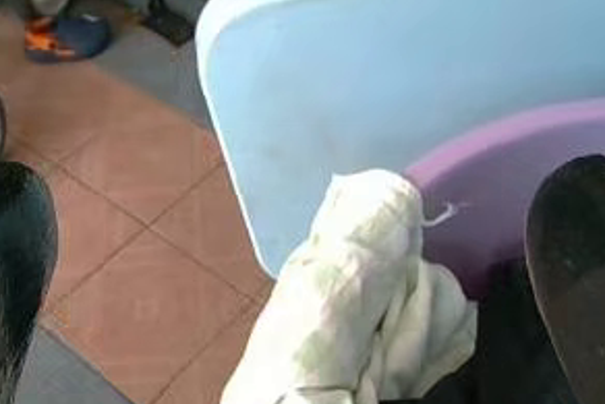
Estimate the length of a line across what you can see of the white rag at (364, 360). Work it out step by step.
Real span ≈ 7.5 cm
Opposite edges: (266, 305), (423, 393)
Span in pixels = √((423 − 266)² + (393 − 305)²) = 180 px
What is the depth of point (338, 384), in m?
0.295
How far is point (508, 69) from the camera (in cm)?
40.1
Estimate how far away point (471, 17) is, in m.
0.386
